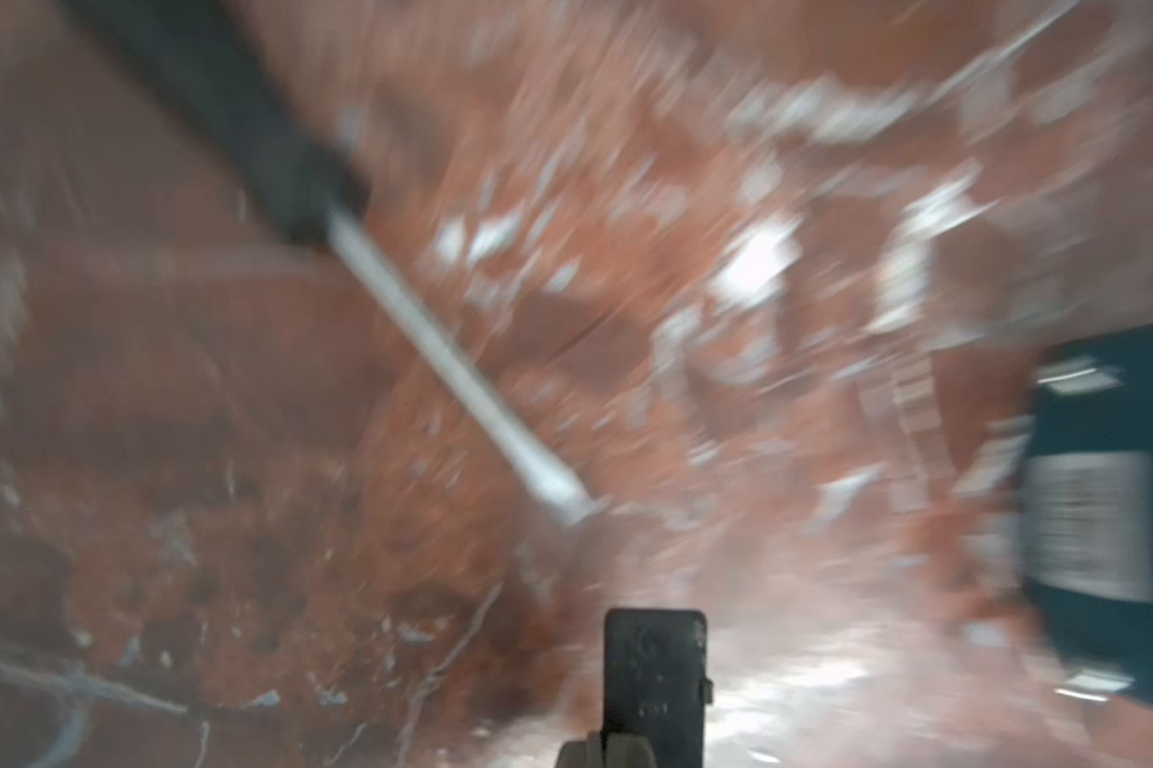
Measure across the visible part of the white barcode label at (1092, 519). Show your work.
Physical size ≈ 3.0 cm
Edge pixels: (1088, 453), (1097, 595)
Apparent size = √((1097 - 1088)² + (595 - 453)²) = 142 px
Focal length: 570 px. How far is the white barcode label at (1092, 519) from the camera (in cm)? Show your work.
Distance from the camera = focal length × physical size / apparent size = 570 × 3.0 / 142 = 12.0 cm
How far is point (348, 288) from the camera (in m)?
0.121
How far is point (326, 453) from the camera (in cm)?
12.1
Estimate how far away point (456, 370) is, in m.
0.125
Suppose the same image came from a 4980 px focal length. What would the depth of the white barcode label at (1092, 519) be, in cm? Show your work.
Distance from the camera = focal length × physical size / apparent size = 4980 × 3.0 / 142 = 105.2 cm
